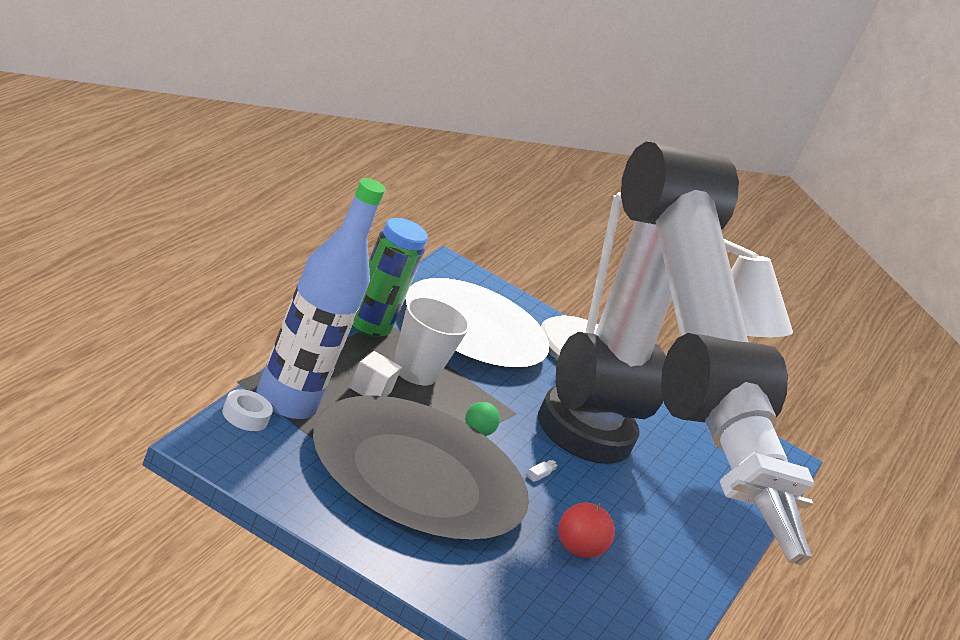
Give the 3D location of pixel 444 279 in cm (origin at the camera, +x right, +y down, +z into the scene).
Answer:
(-4.9, -5.5, 279.3)

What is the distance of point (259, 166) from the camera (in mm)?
5091

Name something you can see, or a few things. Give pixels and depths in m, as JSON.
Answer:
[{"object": "plate", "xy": [420, 467], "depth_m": 2.400}, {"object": "ball", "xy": [483, 418], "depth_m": 2.492}]

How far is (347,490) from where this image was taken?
2.273 meters

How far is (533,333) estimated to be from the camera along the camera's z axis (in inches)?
109.00

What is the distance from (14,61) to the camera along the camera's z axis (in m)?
5.002

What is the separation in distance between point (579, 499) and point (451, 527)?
0.778ft

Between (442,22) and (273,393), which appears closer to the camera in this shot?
(273,393)

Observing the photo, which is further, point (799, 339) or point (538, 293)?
point (799, 339)

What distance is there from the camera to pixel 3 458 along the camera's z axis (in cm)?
369.0

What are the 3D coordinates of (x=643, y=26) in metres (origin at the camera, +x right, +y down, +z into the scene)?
(0.466, -0.837, 5.817)

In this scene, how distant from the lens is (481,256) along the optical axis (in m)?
5.131

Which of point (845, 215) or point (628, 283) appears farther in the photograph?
point (845, 215)

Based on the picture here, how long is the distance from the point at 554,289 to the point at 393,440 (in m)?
2.725

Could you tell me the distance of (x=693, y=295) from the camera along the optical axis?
7.763ft

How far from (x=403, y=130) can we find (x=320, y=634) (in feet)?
7.492

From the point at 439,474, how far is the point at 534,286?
271.7 cm

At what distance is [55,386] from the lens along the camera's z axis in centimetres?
394.4
